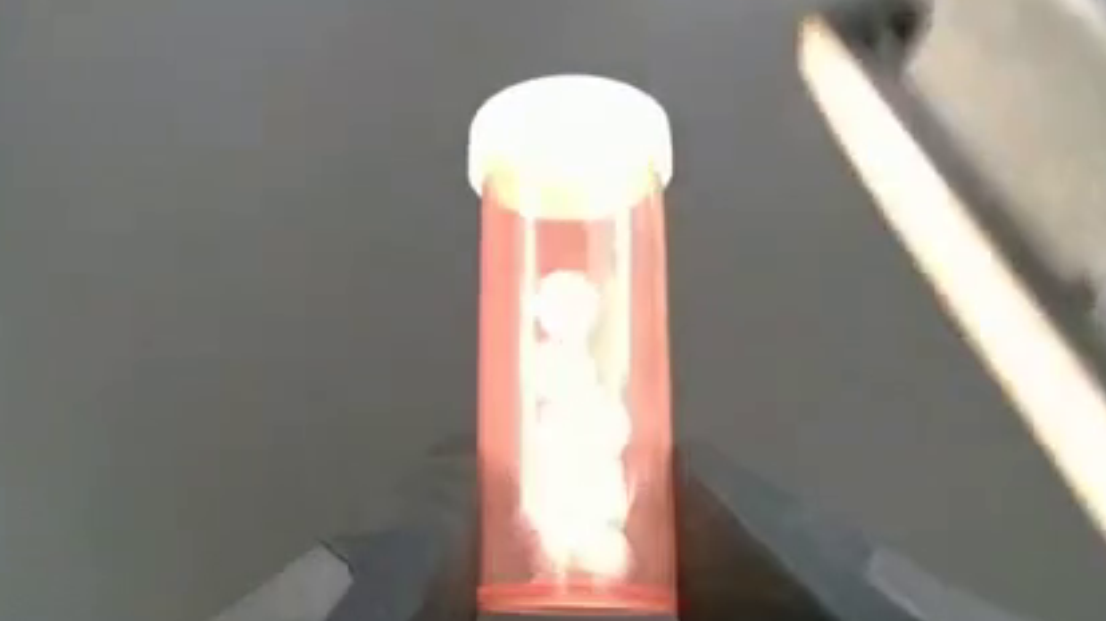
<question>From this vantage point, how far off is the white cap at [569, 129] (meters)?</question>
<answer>0.11 m</answer>
